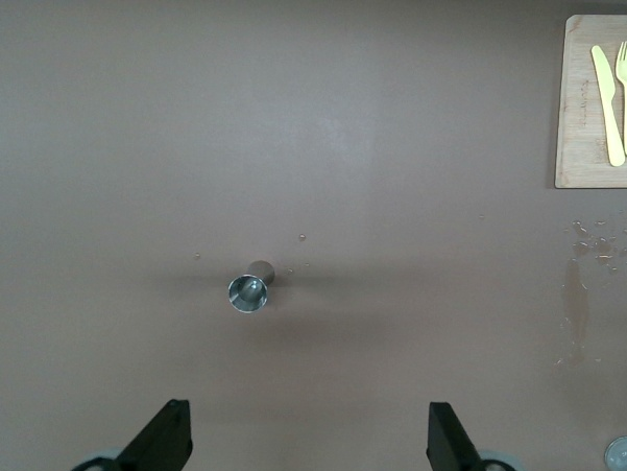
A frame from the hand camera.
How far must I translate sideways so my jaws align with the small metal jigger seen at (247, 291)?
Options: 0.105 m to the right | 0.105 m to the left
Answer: 0.105 m to the left
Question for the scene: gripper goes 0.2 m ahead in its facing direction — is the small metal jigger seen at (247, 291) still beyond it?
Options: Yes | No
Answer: Yes
